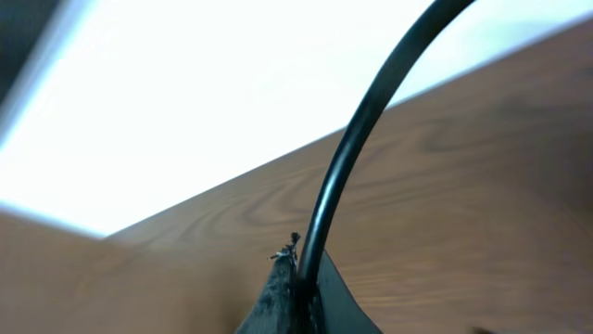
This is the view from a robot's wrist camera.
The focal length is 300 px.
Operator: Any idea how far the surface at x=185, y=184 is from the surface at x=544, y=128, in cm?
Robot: 63 centimeters
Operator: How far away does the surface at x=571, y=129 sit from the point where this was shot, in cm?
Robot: 29 centimeters
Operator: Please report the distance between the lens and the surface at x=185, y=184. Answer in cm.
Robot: 68 centimeters
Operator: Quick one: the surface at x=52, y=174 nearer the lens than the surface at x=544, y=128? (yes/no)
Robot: no
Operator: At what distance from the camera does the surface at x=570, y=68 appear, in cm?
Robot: 32 centimeters
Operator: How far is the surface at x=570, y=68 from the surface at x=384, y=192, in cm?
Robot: 24 centimeters
